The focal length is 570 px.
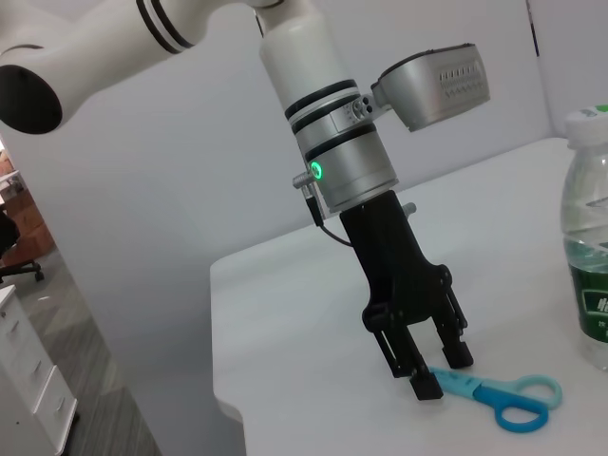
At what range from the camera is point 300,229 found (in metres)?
0.930

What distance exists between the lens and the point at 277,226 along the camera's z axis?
3.117 feet

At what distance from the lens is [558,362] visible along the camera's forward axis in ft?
1.416

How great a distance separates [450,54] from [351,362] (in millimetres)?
278

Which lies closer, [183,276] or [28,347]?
[183,276]

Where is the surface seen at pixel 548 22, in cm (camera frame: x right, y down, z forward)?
(35.5, -30.8, 86.5)

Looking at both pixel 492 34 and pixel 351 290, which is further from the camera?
pixel 492 34

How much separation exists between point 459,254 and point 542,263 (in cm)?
10.1

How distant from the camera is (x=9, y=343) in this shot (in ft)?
6.243

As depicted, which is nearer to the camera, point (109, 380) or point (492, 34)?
point (492, 34)

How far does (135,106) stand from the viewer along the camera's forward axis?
86.2cm

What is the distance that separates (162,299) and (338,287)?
0.400 m

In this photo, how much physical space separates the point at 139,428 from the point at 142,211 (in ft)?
3.947

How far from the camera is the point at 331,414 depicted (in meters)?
0.457

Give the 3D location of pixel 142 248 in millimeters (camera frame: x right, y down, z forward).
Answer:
(-271, 32, 929)

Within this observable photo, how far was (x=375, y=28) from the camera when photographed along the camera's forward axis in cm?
87.5

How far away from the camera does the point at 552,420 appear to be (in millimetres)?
378

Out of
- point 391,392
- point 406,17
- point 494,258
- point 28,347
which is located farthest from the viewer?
point 28,347

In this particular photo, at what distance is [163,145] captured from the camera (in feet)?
2.904

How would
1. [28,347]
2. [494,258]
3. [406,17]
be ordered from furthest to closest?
1. [28,347]
2. [406,17]
3. [494,258]

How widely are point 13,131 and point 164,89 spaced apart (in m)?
0.226

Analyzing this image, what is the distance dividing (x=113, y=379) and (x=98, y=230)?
1526 mm

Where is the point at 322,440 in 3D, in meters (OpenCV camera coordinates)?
(0.009, 0.158, 0.431)
